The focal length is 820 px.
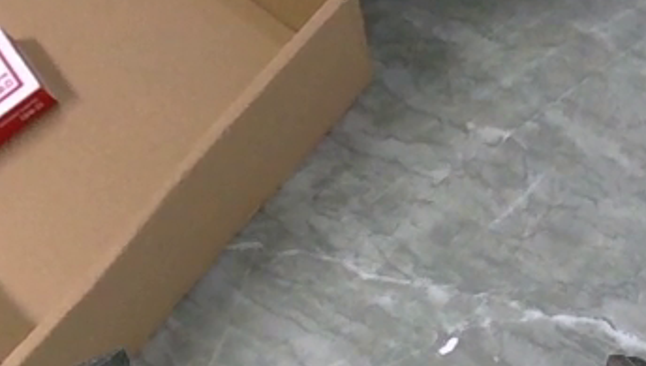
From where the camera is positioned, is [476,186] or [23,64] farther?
[23,64]

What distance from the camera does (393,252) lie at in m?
0.309

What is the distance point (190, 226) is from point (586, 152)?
0.491 feet

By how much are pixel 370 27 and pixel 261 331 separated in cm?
13.2

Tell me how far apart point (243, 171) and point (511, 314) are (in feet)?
0.361

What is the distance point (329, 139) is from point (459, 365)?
103 millimetres

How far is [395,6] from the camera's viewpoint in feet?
1.128

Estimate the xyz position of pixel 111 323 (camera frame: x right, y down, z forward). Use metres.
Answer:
(-0.072, 0.049, 0.285)

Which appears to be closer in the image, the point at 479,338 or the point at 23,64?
the point at 479,338

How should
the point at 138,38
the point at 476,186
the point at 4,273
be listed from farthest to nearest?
the point at 138,38, the point at 4,273, the point at 476,186

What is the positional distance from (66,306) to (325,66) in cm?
11.9

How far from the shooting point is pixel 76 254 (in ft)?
1.096

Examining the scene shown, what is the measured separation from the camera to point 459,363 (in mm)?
290

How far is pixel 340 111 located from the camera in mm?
327

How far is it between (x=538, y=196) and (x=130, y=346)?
164 millimetres

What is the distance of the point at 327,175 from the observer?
0.325 meters

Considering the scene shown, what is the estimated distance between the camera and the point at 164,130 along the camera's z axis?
345 millimetres

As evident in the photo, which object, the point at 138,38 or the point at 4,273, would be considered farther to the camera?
the point at 138,38

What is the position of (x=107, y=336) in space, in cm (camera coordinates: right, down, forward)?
(-7.5, 5.4, 28.8)

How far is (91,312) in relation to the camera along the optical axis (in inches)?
10.62

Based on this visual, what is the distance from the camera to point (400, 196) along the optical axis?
31.6 cm

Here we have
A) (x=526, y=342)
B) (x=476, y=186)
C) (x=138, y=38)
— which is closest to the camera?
(x=526, y=342)

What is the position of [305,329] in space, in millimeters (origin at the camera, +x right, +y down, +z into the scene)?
(-6, 55, 306)
